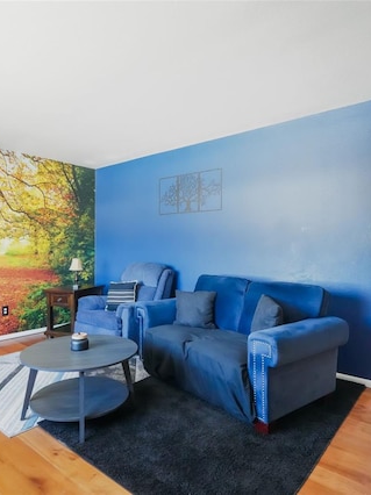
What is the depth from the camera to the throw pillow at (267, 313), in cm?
252.0
